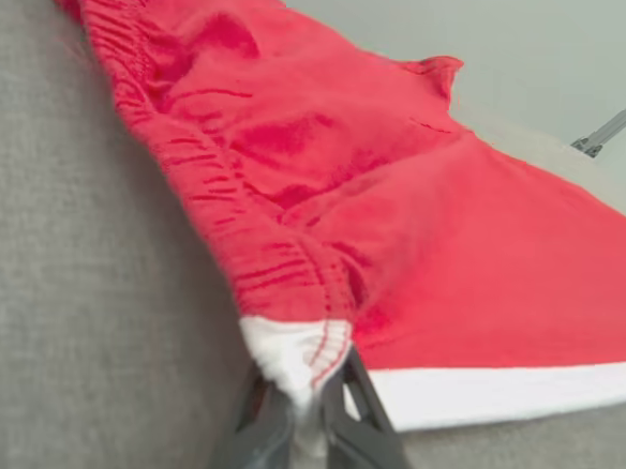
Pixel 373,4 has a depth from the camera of 0.722 metres.
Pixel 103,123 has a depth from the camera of 0.188 metres.
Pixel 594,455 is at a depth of 0.210 metres.
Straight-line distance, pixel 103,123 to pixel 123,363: 0.094 metres.
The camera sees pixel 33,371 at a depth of 0.116 metres.
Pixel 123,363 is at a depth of 0.129 metres.
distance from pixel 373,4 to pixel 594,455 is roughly 0.644 metres
